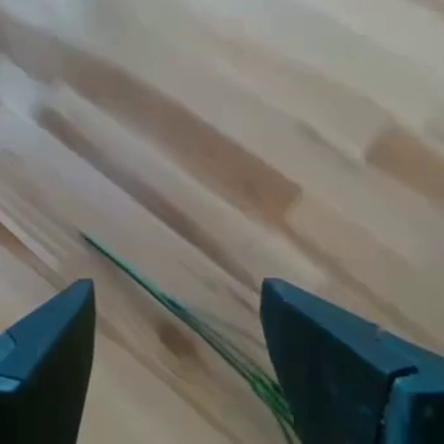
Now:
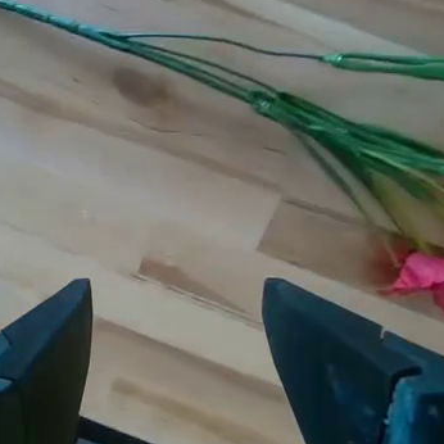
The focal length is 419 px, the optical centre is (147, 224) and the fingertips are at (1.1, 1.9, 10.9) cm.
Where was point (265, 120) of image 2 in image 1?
[257, 399]
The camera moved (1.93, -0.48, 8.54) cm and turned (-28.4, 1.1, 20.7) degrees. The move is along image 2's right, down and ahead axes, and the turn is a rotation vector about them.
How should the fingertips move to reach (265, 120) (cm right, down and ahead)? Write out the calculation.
In image 1: (257, 399)
Lens distortion: small, but there's too little parallax to triangulate reliably
Depth by eye ≈ 23.2 cm
Right of the camera = (x − centre x) × depth / focal length = (265 − 147) × 23.2 / 419 = 6.5 cm
Down from the camera = (y − centre y) × depth / focal length = (120 − 224) × 23.2 / 419 = -5.8 cm
From the fingertips = (right, down, depth) − fingertips = (6.5, -5.8, 23.2) − (1.1, 1.9, 10.9) = (5.4, -7.7, 12.3) cm
Between the fingers? no
